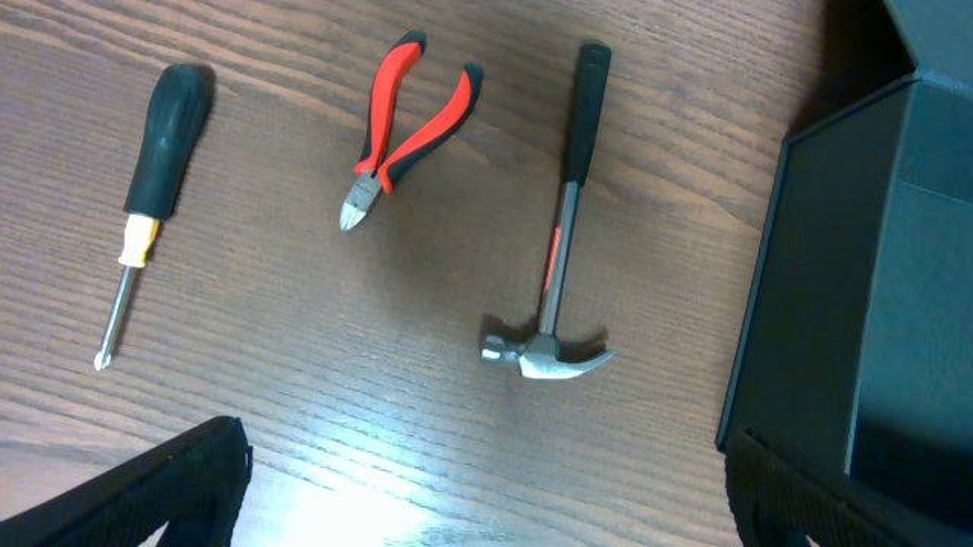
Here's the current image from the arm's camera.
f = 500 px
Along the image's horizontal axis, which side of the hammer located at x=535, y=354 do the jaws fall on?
Left.
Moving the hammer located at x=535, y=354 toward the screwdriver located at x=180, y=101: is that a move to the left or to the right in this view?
Left.
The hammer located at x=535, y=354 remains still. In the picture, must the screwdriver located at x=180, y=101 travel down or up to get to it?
Down.
